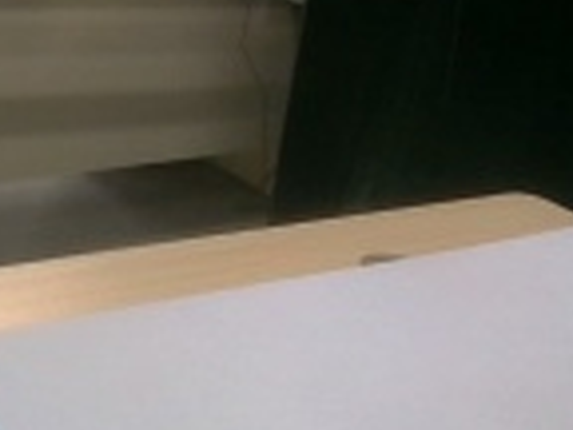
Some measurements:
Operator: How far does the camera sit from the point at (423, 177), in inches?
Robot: The depth is 67.8 inches.
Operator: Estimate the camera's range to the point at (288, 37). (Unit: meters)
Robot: Approximately 1.931 meters.
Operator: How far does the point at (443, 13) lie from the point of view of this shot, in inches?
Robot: Maybe 61.8 inches.
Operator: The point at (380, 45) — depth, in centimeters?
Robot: Estimated at 161.3 centimeters.
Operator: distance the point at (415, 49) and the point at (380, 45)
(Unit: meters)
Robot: Around 0.063 meters.
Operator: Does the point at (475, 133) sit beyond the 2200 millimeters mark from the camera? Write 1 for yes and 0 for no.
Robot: 0
